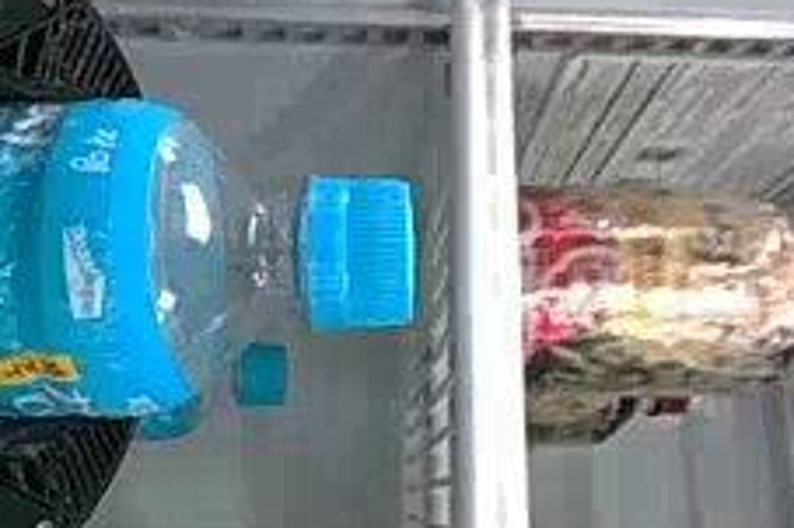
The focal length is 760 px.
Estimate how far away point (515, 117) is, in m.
0.32
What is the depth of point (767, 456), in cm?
53.1
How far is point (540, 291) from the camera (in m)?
0.21
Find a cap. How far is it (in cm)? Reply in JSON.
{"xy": [358, 243], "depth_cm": 15.9}
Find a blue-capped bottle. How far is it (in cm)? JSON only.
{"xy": [33, 264], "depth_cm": 13.8}
